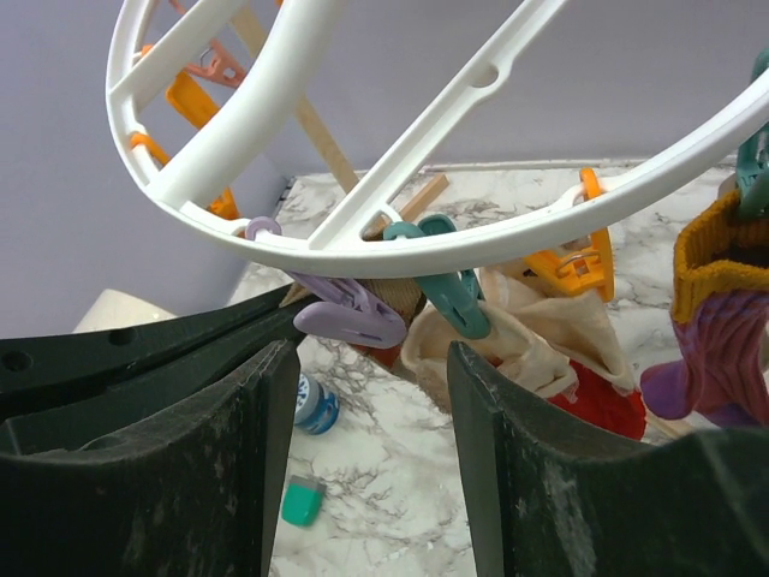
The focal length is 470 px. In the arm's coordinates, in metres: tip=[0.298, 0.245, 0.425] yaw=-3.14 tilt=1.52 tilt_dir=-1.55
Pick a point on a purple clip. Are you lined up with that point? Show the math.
Purple clip: pixel (351, 315)
Spot straight below the gripper: (558, 546)
Gap right in the picture ≈ -0.018 m
Gap up in the picture ≈ 0.031 m
Picture right, in the arm's axes = (cos(yaw), sin(yaw)) = (cos(-3.14), sin(-3.14)) = (-1.000, -0.002)
Picture up, in the arm's axes = (-sin(yaw), cos(yaw)) = (0.002, -1.000)
Move = gap right · picture right + gap up · picture up = -0.018 · (-1.000, -0.002) + 0.031 · (0.002, -1.000) = (0.018, -0.031) m
Target = tip + move = (0.298, 0.245) + (0.018, -0.031) = (0.316, 0.214) m
Distance to move = √(0.018² + (-0.031)²) = 0.036 m
Lined up (within 0.02 m)? 0.036 ≥ 0.02, so no
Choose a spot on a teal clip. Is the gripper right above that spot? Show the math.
Teal clip: pixel (454, 295)
Spot straight below the gripper: (558, 546)
Gap right in the picture ≈ 0.026 m (as if seen from straight overhead; perspective puts the point's pixel left of the landing spot)
Gap up in the picture ≈ 0.023 m
Picture right, in the arm's axes = (cos(yaw), sin(yaw)) = (cos(-3.14), sin(-3.14)) = (-1.000, -0.002)
Picture up, in the arm's axes = (-sin(yaw), cos(yaw)) = (0.002, -1.000)
Move = gap right · picture right + gap up · picture up = 0.026 · (-1.000, -0.002) + 0.023 · (0.002, -1.000) = (-0.026, -0.023) m
Target = tip + move = (0.298, 0.245) + (-0.026, -0.023) = (0.272, 0.222) m
Distance to move = √((-0.026)² + (-0.023)²) = 0.035 m
Lined up (within 0.02 m)? 0.035 ≥ 0.02, so no
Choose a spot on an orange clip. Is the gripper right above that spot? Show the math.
Orange clip: pixel (222, 207)
Spot straight below the gripper: (558, 546)
Gap right in the picture ≈ -0.058 m
Gap up in the picture ≈ 0.071 m
Picture right, in the arm's axes = (cos(yaw), sin(yaw)) = (cos(-3.14), sin(-3.14)) = (-1.000, -0.002)
Picture up, in the arm's axes = (-sin(yaw), cos(yaw)) = (0.002, -1.000)
Move = gap right · picture right + gap up · picture up = -0.058 · (-1.000, -0.002) + 0.071 · (0.002, -1.000) = (0.058, -0.071) m
Target = tip + move = (0.298, 0.245) + (0.058, -0.071) = (0.356, 0.174) m
Distance to move = √(0.058² + (-0.071)²) = 0.092 m
Lined up (within 0.02 m)? 0.092 ≥ 0.02, so no
